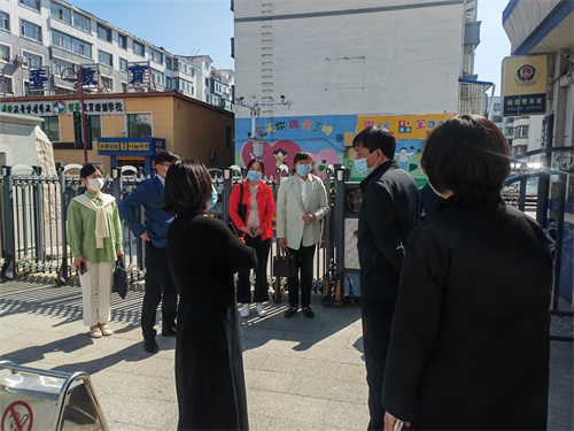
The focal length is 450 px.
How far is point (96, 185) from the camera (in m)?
4.025
